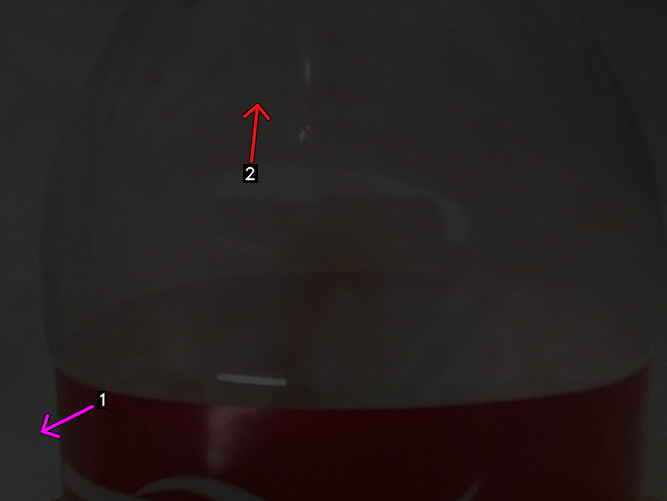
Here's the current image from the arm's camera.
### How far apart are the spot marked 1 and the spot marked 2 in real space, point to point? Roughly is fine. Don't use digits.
fourteen centimetres

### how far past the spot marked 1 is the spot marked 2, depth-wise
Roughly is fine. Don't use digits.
four centimetres

